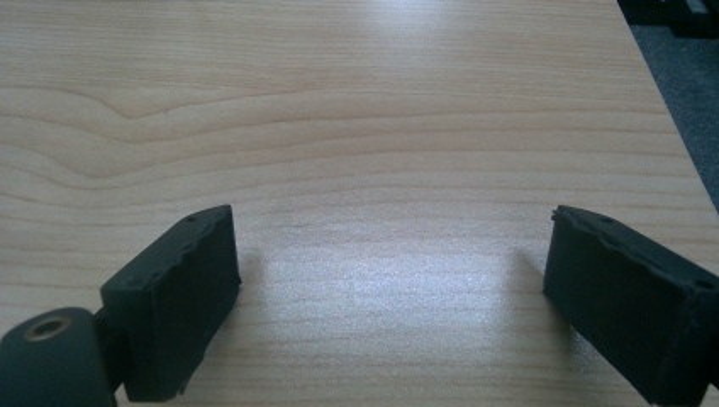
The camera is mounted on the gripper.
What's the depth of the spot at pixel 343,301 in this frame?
The camera is 4.0 inches from the spot at pixel 343,301.
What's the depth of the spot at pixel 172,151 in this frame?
The camera is 4.9 inches from the spot at pixel 172,151.
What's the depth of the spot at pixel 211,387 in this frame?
The camera is 3.6 inches from the spot at pixel 211,387.
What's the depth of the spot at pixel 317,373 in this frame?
The camera is 3.7 inches from the spot at pixel 317,373.
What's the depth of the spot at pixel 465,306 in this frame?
The camera is 4.0 inches from the spot at pixel 465,306.
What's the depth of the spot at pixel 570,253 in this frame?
The camera is 3.2 inches from the spot at pixel 570,253.
